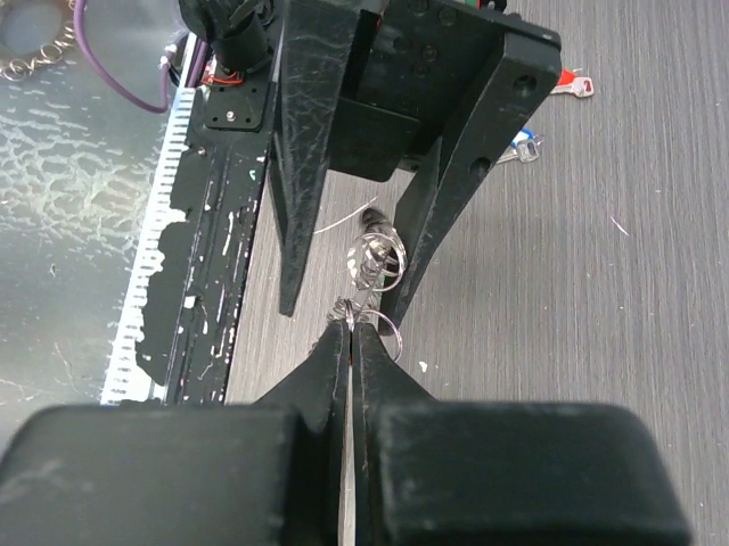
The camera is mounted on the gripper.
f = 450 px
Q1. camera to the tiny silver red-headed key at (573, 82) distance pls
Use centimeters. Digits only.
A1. 48.4

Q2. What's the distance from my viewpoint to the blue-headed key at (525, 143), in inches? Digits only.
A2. 18.6

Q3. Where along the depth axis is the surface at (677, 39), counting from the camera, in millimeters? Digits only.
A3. 490

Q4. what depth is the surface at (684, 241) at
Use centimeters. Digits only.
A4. 43.3

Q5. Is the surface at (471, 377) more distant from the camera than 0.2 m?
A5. yes

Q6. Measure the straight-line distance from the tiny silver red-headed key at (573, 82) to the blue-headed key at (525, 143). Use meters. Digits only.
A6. 0.092

